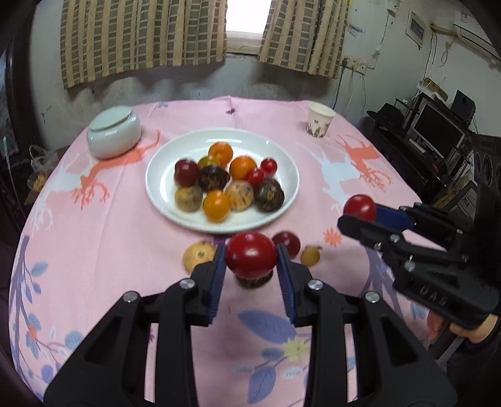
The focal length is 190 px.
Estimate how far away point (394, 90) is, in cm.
100.9
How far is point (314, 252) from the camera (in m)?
0.24
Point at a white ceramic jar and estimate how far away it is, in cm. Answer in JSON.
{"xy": [113, 132], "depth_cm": 30.5}
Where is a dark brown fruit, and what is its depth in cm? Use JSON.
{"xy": [268, 197], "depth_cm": 26.7}
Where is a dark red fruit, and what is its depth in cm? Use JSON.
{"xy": [360, 207], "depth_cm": 13.3}
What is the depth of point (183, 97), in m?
0.91
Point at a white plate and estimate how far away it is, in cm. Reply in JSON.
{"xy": [193, 144], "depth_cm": 36.8}
